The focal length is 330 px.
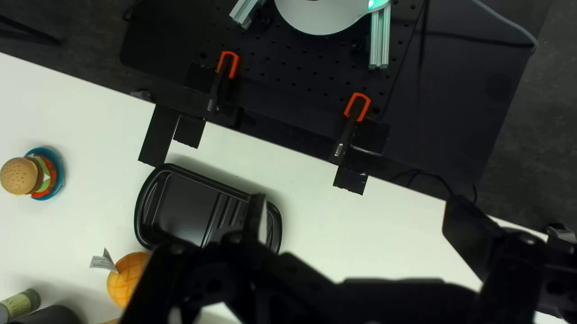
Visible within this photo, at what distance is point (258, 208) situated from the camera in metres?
0.139

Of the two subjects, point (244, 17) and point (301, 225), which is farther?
point (301, 225)

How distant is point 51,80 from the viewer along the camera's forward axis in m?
0.621

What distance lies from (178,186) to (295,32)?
0.327m

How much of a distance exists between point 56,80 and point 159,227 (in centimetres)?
33.8

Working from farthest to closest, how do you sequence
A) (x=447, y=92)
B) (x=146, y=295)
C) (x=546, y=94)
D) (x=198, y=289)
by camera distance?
(x=546, y=94)
(x=447, y=92)
(x=198, y=289)
(x=146, y=295)

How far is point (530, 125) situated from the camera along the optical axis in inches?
49.81

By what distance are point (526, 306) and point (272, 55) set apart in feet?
1.583

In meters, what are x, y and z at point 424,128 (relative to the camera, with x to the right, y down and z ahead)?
(0.200, -0.051, 0.489)

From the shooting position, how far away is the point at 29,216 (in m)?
0.635

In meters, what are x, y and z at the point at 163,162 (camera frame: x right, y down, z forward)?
(-0.226, 0.000, 0.592)

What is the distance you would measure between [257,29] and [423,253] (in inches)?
17.28

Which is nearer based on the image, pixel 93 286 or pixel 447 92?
pixel 447 92

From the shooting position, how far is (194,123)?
0.582 m

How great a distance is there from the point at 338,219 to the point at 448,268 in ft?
0.611

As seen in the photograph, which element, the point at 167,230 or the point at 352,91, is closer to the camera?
the point at 352,91

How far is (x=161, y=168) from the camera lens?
22.19 inches

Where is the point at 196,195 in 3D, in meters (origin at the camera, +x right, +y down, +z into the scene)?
(-0.164, 0.057, 0.582)

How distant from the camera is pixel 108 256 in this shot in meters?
0.512

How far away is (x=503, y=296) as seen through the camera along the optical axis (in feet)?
0.265

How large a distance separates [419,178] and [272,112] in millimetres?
819

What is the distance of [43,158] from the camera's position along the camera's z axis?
1.980 ft

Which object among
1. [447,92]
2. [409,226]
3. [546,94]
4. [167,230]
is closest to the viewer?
[447,92]
